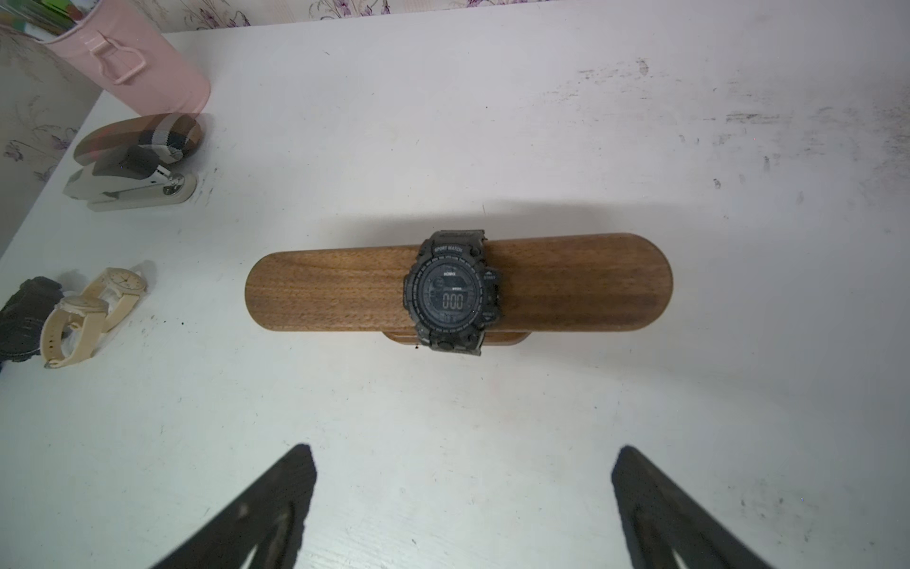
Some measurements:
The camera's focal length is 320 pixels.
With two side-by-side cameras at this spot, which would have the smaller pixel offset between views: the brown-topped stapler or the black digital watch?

the brown-topped stapler

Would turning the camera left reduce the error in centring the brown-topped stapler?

yes

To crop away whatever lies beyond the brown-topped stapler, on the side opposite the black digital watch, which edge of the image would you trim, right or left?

left

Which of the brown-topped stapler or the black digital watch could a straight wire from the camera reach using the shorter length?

the black digital watch

